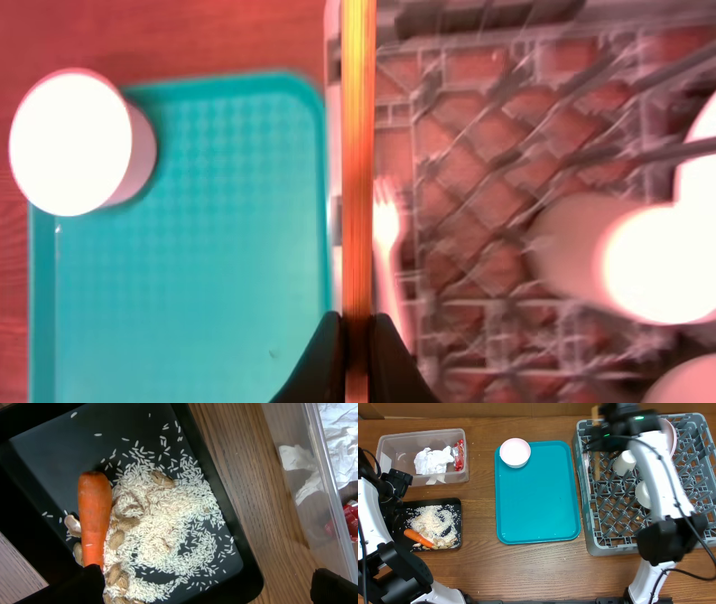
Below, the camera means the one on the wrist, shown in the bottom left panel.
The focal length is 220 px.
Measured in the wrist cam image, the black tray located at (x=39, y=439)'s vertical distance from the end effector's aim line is three centimetres up.
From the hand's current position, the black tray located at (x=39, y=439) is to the left.
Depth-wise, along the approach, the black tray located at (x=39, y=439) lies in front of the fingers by thirteen centimetres.
